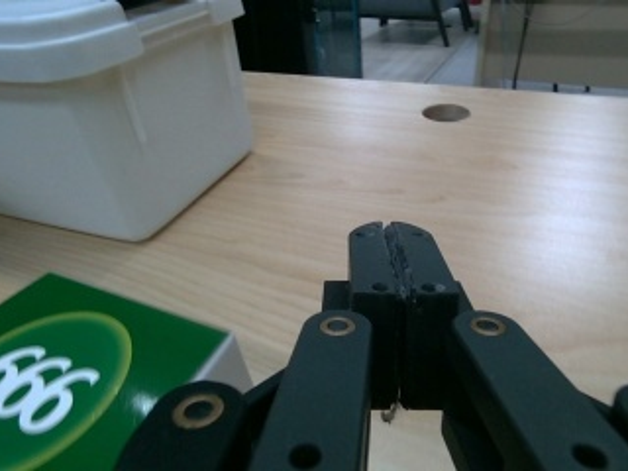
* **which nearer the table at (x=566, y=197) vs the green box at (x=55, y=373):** green box
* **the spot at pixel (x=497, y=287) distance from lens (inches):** 9.1
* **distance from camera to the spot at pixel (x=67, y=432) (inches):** 4.4
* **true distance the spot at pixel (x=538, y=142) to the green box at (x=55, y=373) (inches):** 15.0
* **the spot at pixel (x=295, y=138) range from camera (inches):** 16.6
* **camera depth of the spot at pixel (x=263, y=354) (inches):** 8.6
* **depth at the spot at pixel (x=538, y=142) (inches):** 14.3
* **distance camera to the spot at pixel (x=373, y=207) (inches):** 12.2
